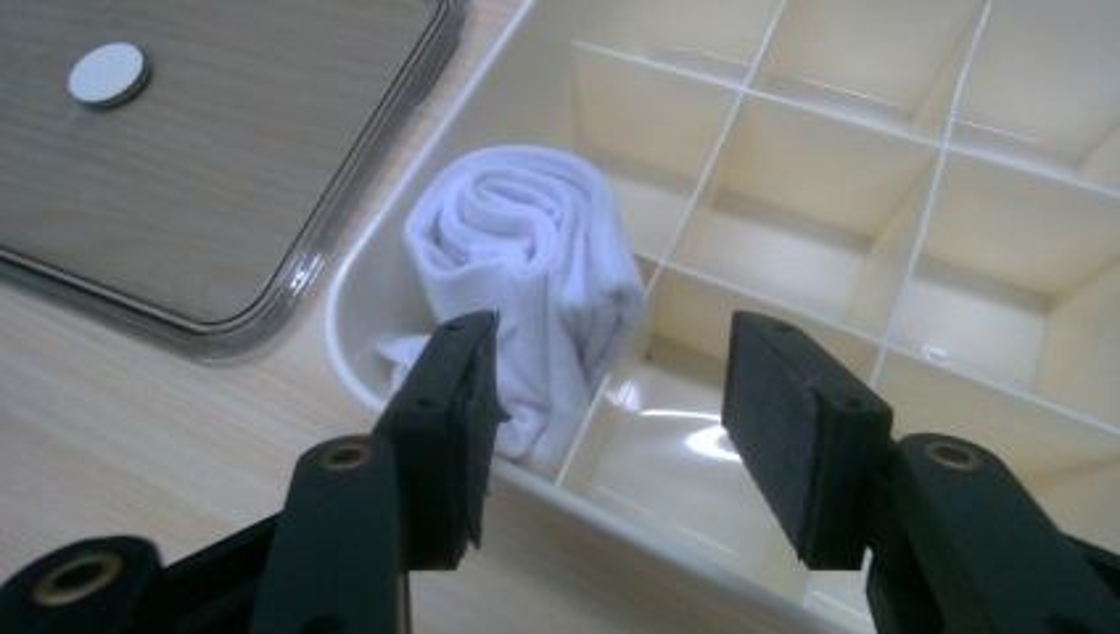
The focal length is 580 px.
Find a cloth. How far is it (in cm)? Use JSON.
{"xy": [529, 249], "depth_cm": 13.2}
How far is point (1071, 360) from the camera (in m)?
0.17
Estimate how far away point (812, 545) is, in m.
0.07
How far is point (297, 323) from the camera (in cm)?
21.2
